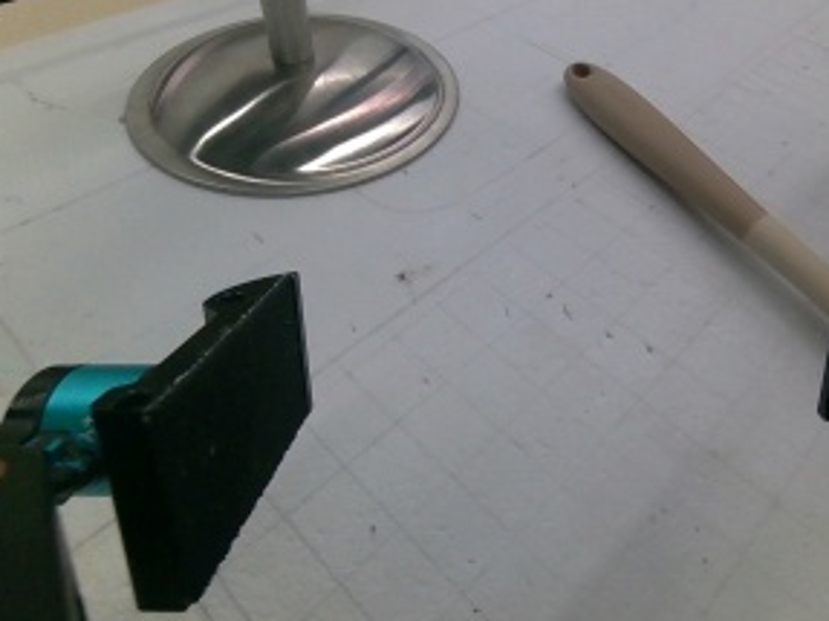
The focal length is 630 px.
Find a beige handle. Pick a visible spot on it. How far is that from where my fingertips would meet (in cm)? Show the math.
Where the fingertips would meet: pixel (560, 309), depth ≈ 11.2 cm
Beige handle: pixel (697, 189), depth ≈ 25.1 cm
Forward = object depth - fingertip depth = 25.1 - 11.2 = 13.9 cm
Right of the fingertips ≈ 6.8 cm
Down from the fingertips ≈ -4.0 cm
Total distance = √(forward² + right² + down²) = √(13.9² + 6.8² + (-4.0)²) = 16.0 cm
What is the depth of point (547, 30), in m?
0.353
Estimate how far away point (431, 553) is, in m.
0.161
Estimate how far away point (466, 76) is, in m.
0.315
